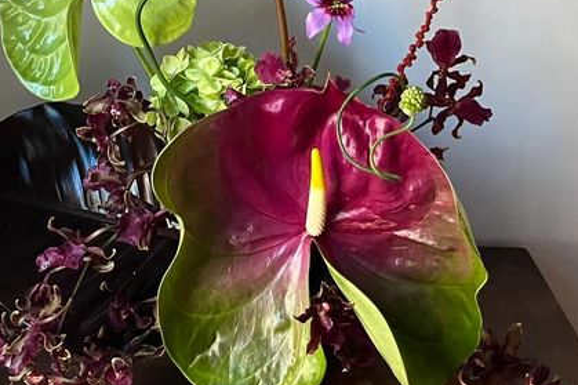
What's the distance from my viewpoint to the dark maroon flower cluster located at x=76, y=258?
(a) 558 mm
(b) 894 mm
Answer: b
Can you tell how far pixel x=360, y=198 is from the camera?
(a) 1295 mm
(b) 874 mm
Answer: b
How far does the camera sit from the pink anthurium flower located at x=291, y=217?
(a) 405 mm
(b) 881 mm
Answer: b
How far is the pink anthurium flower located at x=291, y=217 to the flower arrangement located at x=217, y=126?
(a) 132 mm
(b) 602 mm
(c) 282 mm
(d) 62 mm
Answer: d
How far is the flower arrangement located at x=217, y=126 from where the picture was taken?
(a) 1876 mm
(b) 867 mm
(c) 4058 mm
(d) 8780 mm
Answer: b
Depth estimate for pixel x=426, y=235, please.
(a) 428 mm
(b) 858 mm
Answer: b
